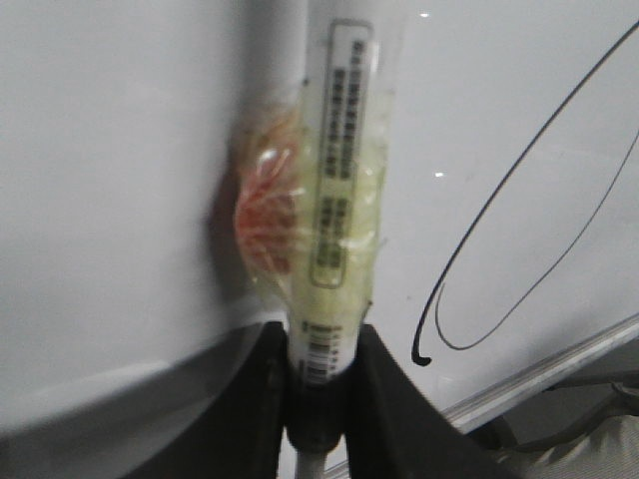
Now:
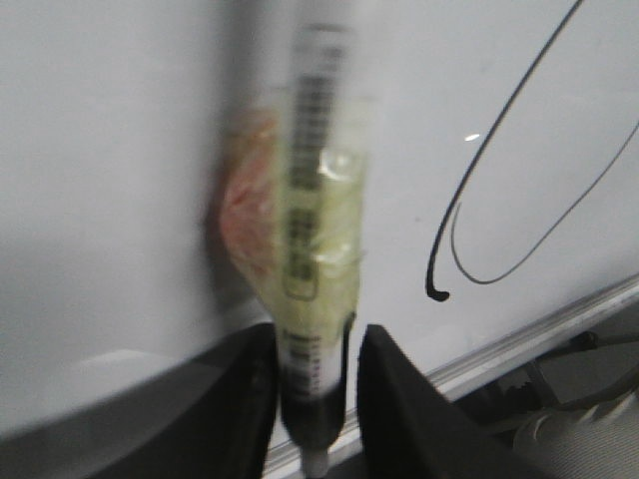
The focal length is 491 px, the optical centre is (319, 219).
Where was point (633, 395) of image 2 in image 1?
[588, 438]
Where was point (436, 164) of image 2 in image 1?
[428, 252]
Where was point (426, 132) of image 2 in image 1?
[421, 228]
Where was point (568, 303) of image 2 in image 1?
[532, 364]
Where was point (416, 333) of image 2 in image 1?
hidden
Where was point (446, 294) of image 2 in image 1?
[428, 360]
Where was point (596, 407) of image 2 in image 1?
[553, 449]
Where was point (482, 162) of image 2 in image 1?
[465, 249]
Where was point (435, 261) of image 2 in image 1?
[421, 332]
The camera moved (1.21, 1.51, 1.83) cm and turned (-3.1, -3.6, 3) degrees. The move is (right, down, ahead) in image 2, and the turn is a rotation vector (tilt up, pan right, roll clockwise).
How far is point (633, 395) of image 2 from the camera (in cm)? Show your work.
In image 1: (588, 438)
Lens distortion: small
With the camera's turn undone = (588, 438) rotated by (3.1, 3.6, -3) degrees = (634, 399)
Parallax in y = 399 − 395 = 4 px, too small to triangulate
Estimated depth ≈ 82.4 cm
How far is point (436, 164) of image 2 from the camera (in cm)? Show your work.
In image 1: (428, 252)
Lens distortion: small
With the camera's turn undone = (428, 252) rotated by (3.1, 3.6, -3) degrees = (462, 219)
Parallax in y = 219 − 164 = 55 px
Pixels from centre = 219 − 219 = 0 px
Depth = (focal length × move down − pixels from centre × move ahead) ÷ parallax = (491 × 1.51 − 0 × 1.83) ÷ 55 = (741.41 − 0) ÷ 55 = 741.41 ÷ 55 = 13.5 cm
